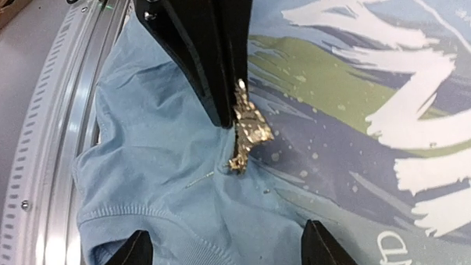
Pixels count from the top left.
To line the gripper up with the small sparkly ornament at <252, 129>, it needs to move 1.2 cm to the right.
The fingertips would come level with the small sparkly ornament at <252, 129> after a forward move of 2.5 cm.
With respect to the gripper tips, the lateral displacement of the light blue T-shirt at <362, 43> is 10.8 cm to the right.
Judging by the wrist camera, the tool tip reaches alignment with the light blue T-shirt at <362, 43> by moving up.
Pointing the TCP at the small sparkly ornament at <252, 129> means moving it in the image up.
